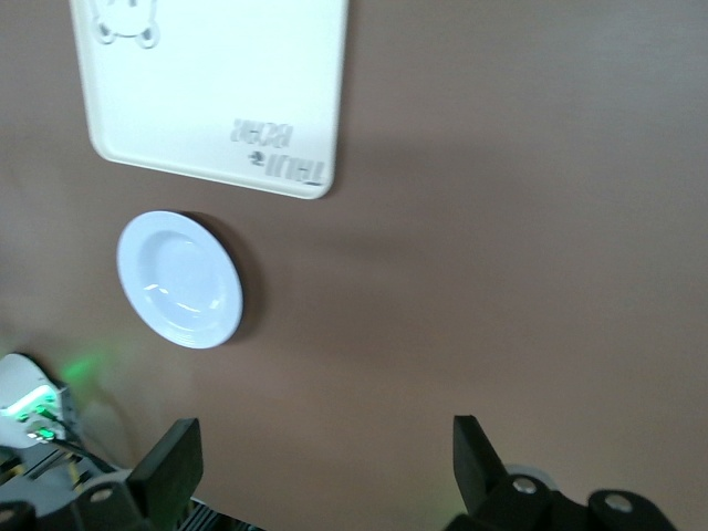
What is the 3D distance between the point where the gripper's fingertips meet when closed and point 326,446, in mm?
576

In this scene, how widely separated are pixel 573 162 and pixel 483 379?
0.932 feet

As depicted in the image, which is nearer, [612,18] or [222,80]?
[612,18]

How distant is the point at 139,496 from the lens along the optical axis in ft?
0.364

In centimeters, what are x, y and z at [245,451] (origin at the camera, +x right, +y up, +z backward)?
(-20.1, -33.3, -76.8)

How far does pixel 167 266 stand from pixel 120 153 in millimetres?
177

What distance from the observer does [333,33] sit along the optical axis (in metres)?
0.462

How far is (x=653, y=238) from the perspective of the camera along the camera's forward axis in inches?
16.89

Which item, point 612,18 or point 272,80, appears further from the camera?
point 272,80

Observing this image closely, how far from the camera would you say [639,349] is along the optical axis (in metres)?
0.470

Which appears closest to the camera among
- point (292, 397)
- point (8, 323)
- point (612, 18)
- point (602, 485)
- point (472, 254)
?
point (612, 18)

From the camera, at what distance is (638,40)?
0.378 meters

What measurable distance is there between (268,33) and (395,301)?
1.159 ft

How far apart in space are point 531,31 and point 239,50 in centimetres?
32.4

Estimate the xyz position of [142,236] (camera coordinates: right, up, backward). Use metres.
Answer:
(-0.314, 0.046, -0.623)

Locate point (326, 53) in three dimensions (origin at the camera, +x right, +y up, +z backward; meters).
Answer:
(-0.033, 0.237, -0.472)

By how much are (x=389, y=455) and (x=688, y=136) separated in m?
0.546

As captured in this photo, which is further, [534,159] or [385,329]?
[385,329]

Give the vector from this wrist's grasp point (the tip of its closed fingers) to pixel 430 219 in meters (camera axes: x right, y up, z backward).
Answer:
(0.097, 0.116, -0.337)

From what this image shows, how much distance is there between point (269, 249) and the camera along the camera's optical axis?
0.594 m

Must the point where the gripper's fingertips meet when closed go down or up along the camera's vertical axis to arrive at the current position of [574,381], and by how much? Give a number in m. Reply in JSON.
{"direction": "down", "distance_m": 0.077}

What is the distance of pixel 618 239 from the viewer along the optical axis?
1.444ft

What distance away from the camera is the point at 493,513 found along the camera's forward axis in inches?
3.63

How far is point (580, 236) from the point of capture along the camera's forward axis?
0.452 metres

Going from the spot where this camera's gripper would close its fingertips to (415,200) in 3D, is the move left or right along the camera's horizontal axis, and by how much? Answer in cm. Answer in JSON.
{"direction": "right", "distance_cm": 7.9}

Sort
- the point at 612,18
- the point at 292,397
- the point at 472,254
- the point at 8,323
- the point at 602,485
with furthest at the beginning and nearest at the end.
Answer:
the point at 8,323 → the point at 292,397 → the point at 602,485 → the point at 472,254 → the point at 612,18

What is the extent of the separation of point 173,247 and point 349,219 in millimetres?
282
